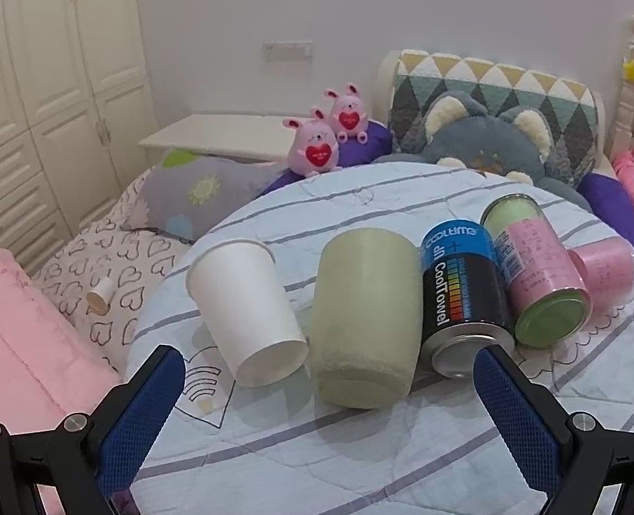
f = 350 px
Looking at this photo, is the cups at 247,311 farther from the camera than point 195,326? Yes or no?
No
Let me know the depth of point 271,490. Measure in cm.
17.1cm
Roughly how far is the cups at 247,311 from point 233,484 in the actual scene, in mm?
110mm
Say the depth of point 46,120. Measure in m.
1.180m
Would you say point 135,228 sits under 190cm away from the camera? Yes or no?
Yes
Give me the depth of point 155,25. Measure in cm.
139.5cm
